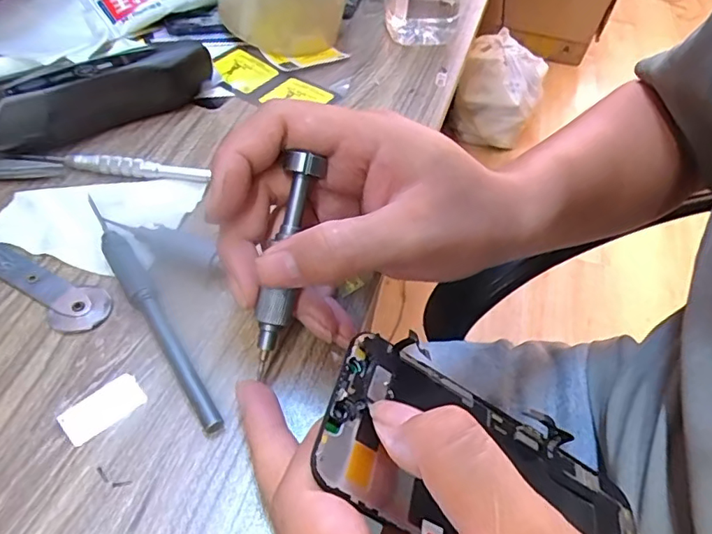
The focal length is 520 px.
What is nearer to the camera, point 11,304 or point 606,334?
point 11,304

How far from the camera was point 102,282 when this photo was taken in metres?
0.259

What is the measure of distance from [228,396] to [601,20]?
211.9 cm

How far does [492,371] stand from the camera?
0.407m

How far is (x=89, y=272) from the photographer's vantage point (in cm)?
26.3

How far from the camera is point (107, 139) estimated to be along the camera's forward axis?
33.1 centimetres

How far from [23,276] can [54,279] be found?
0.015 metres

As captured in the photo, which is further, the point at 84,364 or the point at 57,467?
the point at 84,364

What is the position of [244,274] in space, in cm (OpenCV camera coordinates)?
(-4.6, 0.3, 21.6)

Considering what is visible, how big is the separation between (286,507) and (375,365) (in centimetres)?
6.1

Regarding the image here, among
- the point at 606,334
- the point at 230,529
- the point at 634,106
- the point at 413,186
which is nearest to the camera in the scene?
the point at 230,529

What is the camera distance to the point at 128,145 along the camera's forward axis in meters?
0.334

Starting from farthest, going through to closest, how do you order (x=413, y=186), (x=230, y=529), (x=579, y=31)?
(x=579, y=31) → (x=413, y=186) → (x=230, y=529)

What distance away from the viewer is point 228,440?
0.706 feet

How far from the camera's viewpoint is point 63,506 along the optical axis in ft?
0.632

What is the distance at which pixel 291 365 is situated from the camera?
0.784 feet

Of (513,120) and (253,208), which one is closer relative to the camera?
(253,208)

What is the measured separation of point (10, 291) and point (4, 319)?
0.63 inches

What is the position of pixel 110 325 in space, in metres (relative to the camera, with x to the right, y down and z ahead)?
(-0.114, 0.027, 0.243)

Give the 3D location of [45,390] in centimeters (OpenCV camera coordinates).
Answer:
(-13.1, 5.2, 22.1)

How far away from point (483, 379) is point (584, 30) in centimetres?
186.2

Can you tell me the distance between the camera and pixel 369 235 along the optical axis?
0.202 meters

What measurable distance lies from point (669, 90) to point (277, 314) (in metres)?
0.293
